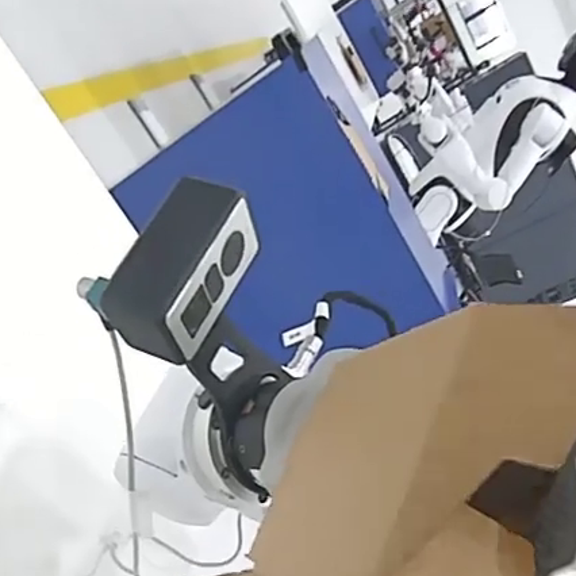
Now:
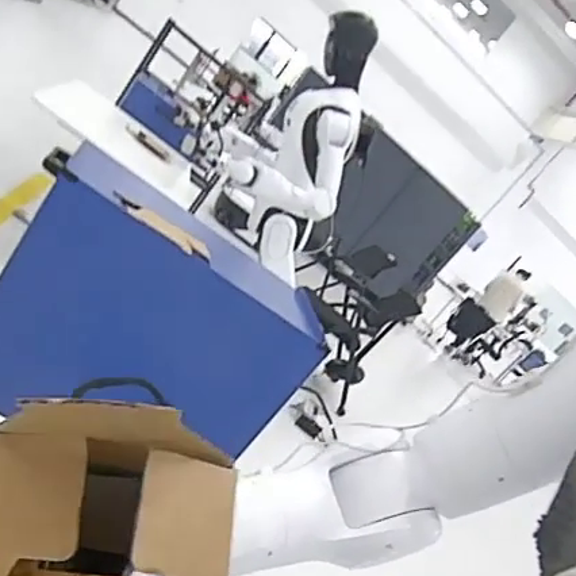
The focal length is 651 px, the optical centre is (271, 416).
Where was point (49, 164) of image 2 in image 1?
[278, 42]
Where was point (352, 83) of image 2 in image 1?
out of view
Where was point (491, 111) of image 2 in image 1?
out of view
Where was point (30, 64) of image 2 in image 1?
out of view
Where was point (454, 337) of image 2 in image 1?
hidden
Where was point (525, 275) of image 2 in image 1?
out of view
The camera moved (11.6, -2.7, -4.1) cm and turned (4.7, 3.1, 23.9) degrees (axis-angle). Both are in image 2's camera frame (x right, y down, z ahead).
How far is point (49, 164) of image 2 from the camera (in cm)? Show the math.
In image 1: (278, 42)
Lens distortion: too large to triangulate
Depth by eye ≈ 123.5 cm
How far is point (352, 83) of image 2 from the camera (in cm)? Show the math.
In image 1: out of view, so can't triangulate
Depth by eye ≈ 240.0 cm
